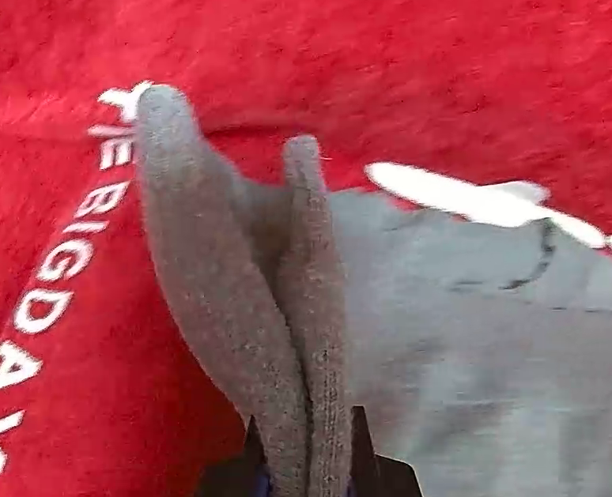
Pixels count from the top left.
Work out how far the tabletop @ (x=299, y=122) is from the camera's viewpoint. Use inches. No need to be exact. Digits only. Can't see any tabletop
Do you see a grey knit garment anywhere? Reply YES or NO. YES
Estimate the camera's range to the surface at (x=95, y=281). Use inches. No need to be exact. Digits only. 9
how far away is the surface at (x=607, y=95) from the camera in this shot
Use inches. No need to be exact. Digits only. 9
